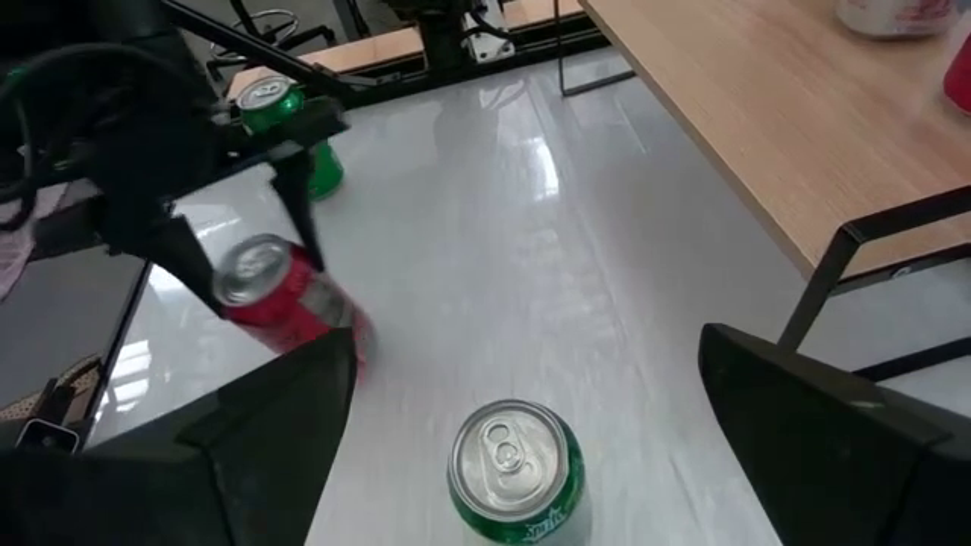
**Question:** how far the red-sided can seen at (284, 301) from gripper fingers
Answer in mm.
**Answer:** approximately 232 mm

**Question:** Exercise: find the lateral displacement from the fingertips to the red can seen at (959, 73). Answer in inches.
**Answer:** right by 9.4 in

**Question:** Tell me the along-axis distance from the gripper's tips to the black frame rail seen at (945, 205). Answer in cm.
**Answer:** approximately 9.3 cm

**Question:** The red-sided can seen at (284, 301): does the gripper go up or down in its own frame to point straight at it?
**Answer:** down

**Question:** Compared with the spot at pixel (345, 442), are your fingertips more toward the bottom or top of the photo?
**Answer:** top

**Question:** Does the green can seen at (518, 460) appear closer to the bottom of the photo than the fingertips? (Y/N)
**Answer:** Y

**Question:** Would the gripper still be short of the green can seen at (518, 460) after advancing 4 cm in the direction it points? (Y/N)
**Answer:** Y

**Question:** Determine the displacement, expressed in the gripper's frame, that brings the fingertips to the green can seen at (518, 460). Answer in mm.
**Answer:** right by 5 mm, down by 101 mm, forward by 82 mm

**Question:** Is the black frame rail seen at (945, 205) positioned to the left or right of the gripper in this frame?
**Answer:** right

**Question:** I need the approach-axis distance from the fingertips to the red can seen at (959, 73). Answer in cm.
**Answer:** approximately 18.0 cm

